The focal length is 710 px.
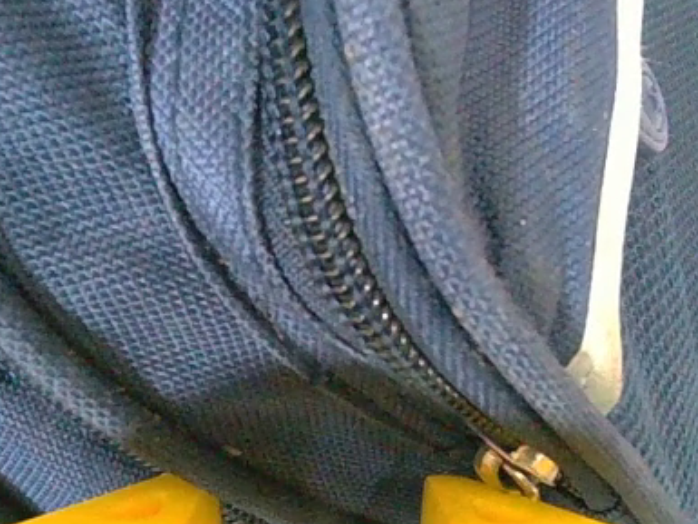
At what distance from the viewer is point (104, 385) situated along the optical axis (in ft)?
0.258

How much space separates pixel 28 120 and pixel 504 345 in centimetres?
5.5

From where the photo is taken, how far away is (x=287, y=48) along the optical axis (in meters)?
0.070

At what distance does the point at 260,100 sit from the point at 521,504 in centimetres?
5.2

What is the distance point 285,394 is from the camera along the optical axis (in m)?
0.083

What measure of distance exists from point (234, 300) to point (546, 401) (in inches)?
1.43

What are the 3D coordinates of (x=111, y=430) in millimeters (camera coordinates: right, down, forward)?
(-27, 19, 79)

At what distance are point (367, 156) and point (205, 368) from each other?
1.20 inches

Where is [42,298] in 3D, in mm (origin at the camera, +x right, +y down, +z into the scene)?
(-34, 4, 77)

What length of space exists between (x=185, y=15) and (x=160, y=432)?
0.150 feet

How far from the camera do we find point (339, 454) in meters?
0.088

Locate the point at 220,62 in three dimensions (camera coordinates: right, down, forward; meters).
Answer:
(-0.013, -0.020, 0.071)

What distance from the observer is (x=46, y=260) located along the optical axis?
0.249 feet

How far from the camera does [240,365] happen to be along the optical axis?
8.1cm

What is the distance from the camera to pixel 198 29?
0.071m

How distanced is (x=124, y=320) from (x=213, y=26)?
3.3 centimetres

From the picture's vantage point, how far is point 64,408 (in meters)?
0.078

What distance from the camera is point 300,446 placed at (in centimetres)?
8.7
